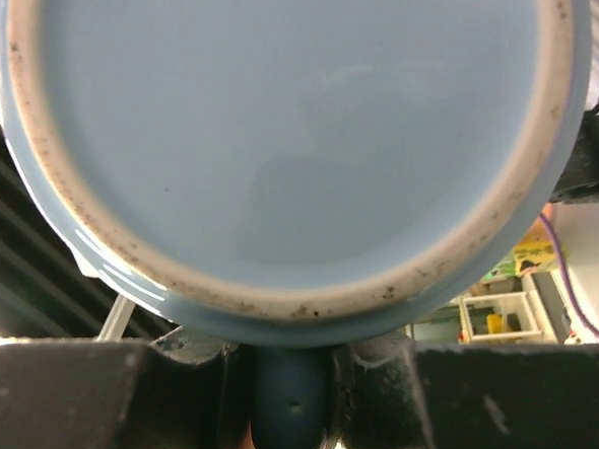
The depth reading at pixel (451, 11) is 7.2 centimeters.
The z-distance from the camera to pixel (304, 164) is 7.0 centimeters.
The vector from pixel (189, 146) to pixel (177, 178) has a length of 0.6 centimeters.
